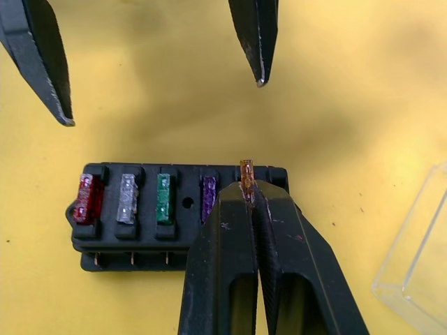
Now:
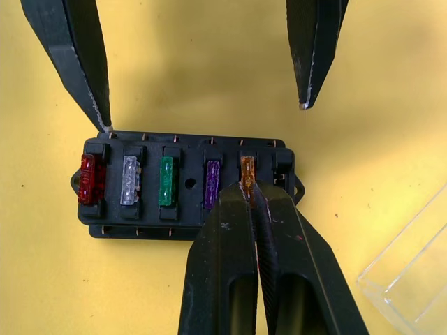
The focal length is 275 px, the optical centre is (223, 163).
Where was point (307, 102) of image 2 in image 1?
moved
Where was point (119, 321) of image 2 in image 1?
out of view
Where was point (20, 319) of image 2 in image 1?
out of view
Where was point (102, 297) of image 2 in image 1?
out of view
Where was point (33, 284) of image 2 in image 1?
out of view
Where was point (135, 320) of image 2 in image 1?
out of view
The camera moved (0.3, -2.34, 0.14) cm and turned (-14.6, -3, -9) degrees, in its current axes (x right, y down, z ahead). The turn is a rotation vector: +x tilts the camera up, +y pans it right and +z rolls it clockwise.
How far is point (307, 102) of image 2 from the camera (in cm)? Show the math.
Match in image 1: it moved, so can't triangulate
Depth by eye ≈ 10.5 cm
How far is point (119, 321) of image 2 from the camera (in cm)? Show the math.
Match in image 1: out of view, so can't triangulate
Depth by eye ≈ 12.9 cm
